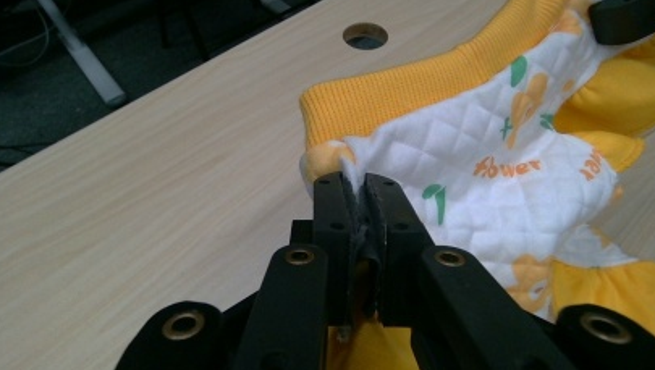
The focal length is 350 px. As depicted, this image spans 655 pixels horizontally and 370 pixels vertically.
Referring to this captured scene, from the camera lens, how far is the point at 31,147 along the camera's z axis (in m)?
1.077

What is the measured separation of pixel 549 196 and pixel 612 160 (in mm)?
45

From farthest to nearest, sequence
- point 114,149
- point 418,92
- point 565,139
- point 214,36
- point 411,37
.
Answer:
point 214,36
point 411,37
point 114,149
point 565,139
point 418,92

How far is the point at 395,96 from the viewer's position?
0.103 metres

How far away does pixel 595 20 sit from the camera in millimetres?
130

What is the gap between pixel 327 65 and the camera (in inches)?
14.12

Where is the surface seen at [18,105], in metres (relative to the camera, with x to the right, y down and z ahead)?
(-1.045, -0.268, 1.167)

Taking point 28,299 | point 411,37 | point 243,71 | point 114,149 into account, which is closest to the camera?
point 28,299

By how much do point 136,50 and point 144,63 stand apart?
9.0 centimetres

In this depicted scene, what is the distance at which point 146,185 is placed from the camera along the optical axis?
0.914 feet

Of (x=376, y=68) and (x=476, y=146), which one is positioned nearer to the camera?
(x=476, y=146)

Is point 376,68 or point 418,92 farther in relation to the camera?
point 376,68

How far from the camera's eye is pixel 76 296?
23.1 centimetres

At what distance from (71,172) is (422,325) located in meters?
0.316

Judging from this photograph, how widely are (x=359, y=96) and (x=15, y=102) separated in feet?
5.047

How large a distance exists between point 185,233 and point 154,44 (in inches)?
53.89

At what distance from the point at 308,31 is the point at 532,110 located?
316 mm

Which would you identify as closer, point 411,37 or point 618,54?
point 618,54

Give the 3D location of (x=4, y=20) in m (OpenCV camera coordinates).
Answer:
(-1.324, -0.675, 1.419)

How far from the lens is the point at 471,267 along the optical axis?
0.066m

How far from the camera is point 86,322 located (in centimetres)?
22.2

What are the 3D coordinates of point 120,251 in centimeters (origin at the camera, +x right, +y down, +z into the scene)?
(-14.8, 4.8, 24.8)

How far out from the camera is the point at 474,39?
0.384ft
